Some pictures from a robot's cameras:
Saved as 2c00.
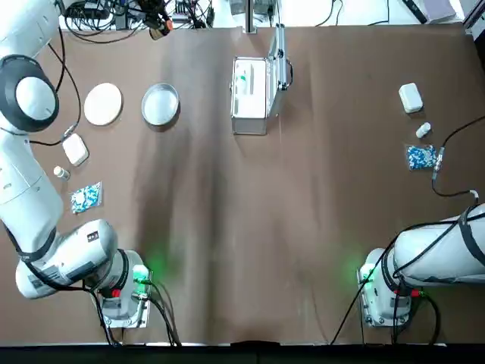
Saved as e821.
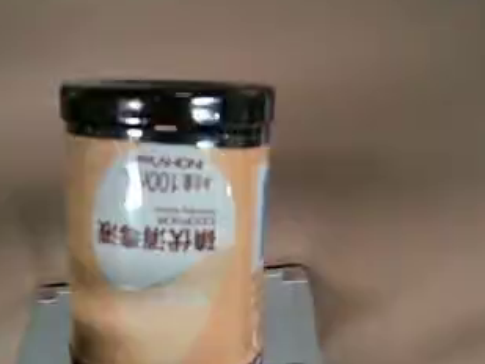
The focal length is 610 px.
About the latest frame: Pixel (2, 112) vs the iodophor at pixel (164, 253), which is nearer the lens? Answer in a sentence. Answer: The nearer one is the iodophor at pixel (164, 253).
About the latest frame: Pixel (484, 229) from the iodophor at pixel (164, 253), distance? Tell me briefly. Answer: About 467 millimetres apart.
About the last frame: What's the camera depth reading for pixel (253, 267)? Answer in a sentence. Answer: The depth is 122 millimetres.
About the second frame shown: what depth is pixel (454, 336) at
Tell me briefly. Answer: 611 millimetres from the camera.
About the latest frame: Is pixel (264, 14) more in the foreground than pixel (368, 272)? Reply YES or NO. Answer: YES
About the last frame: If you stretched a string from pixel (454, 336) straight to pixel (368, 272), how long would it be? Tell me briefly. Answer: Estimated: 136 millimetres.
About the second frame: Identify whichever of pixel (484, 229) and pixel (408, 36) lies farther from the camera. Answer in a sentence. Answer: Pixel (484, 229) is more distant.
